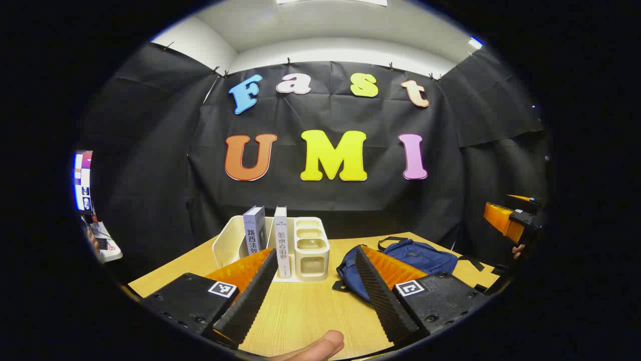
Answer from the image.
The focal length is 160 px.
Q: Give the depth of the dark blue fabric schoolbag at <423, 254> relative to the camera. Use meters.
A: 0.395 meters.
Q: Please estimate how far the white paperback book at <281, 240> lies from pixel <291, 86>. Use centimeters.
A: approx 95.3 centimeters
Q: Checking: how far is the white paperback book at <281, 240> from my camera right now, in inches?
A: I'd say 15.4 inches.
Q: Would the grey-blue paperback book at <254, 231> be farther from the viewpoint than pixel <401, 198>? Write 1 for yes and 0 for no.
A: 0
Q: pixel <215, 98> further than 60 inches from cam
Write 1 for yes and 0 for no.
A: 0
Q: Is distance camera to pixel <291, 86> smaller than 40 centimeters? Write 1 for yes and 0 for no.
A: 0
